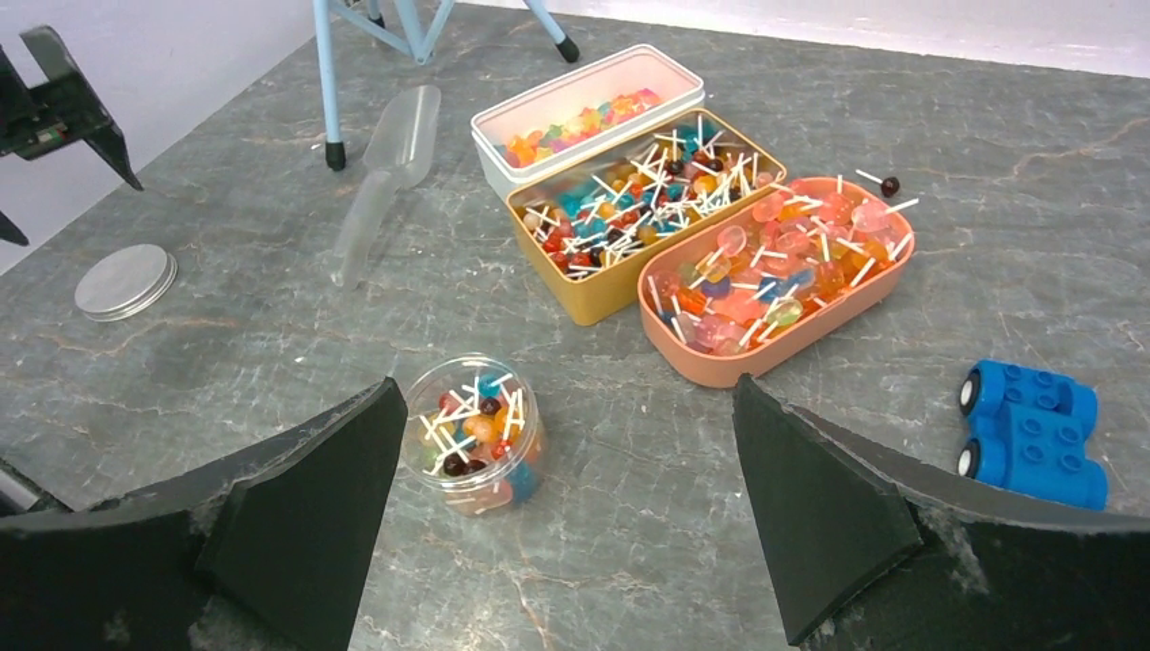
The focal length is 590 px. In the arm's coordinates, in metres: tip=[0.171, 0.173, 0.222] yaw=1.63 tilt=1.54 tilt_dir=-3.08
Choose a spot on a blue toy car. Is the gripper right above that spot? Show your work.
Blue toy car: pixel (1028, 410)
Spot straight below the gripper: (626, 596)
Error right in the picture ≈ 0.226 m
Error up in the picture ≈ 0.079 m
Picture right, in the arm's axes = (cos(yaw), sin(yaw)) = (cos(1.63), sin(1.63)) = (-0.059, 0.998)
Picture up, in the arm's axes = (-sin(yaw), cos(yaw)) = (-0.998, -0.059)
Move = error right × picture right + error up × picture up = 0.226 × (-0.059, 0.998) + 0.079 × (-0.998, -0.059) = (-0.092, 0.221) m
New position = tip + move = (0.171, 0.173) + (-0.092, 0.221) = (0.079, 0.394) m
Length of the move = √((-0.092)² + 0.221²) = 0.239 m
Lined up (within 0.02 m)? 0.239 ≥ 0.02, so no
